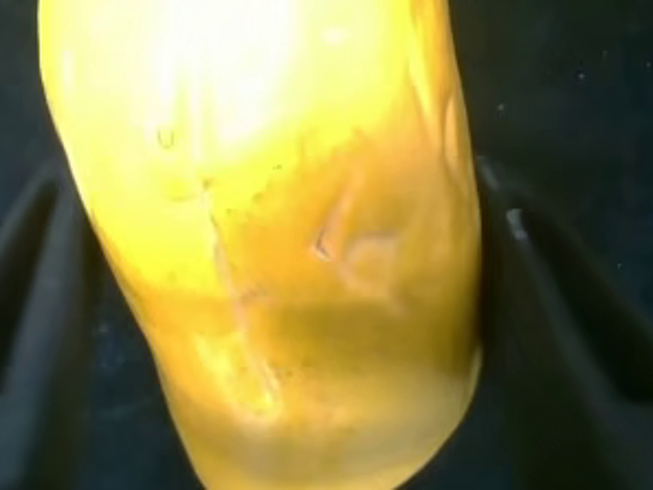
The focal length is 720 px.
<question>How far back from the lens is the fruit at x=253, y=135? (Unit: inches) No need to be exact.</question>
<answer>roughly 3 in</answer>
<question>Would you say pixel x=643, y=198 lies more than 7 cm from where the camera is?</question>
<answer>yes</answer>
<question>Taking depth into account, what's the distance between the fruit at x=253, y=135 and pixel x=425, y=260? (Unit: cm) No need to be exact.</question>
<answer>roughly 3 cm</answer>
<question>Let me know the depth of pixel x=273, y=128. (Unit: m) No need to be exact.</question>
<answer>roughly 0.09 m</answer>
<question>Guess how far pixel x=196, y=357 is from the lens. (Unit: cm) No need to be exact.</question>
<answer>roughly 11 cm</answer>
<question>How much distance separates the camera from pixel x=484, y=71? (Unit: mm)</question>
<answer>roughly 131 mm</answer>
